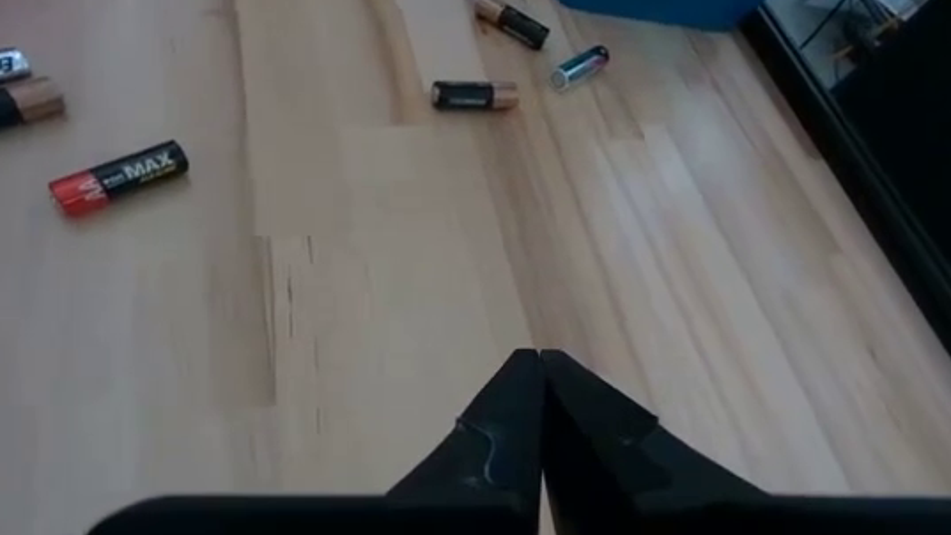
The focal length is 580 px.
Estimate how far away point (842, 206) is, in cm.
39.0
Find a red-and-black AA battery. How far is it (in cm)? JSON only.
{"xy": [87, 190], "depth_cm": 21.6}
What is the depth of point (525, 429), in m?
0.071
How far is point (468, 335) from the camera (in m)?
0.251
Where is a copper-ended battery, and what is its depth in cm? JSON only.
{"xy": [496, 13], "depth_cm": 35.9}
